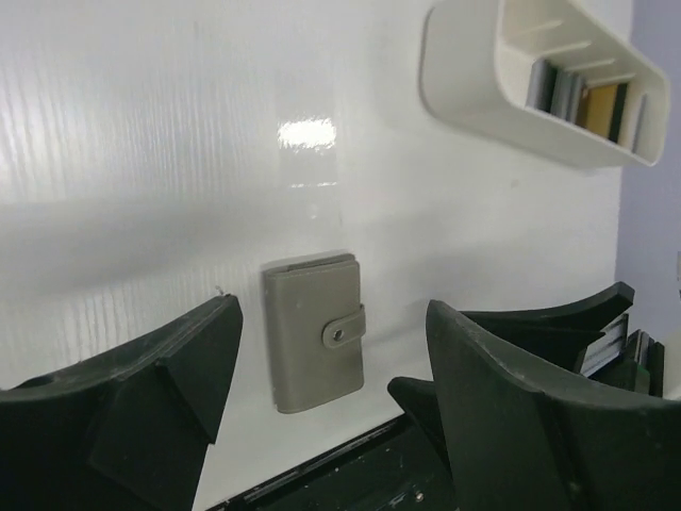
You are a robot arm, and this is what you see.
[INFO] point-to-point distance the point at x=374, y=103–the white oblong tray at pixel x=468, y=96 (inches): 3
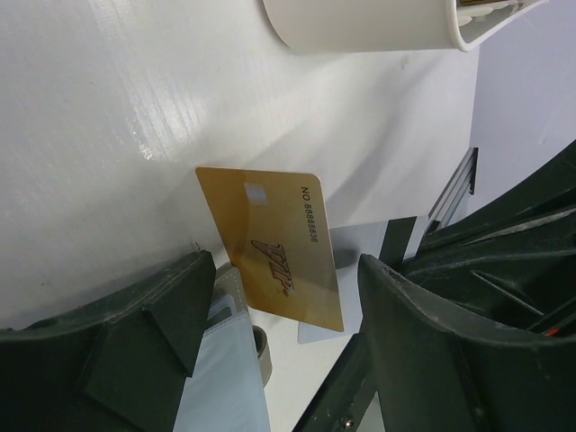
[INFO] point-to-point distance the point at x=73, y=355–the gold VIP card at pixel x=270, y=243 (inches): 4
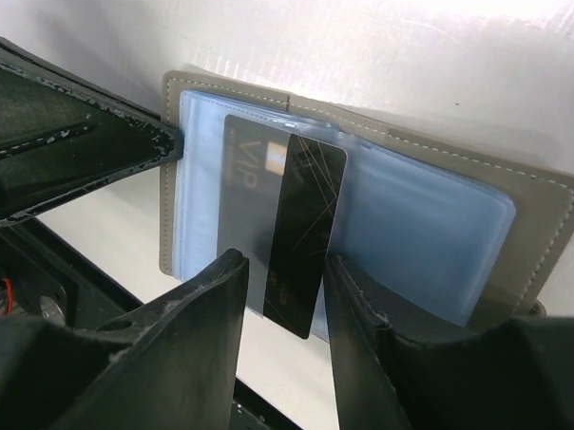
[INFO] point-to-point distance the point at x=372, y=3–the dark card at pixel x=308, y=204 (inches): 3
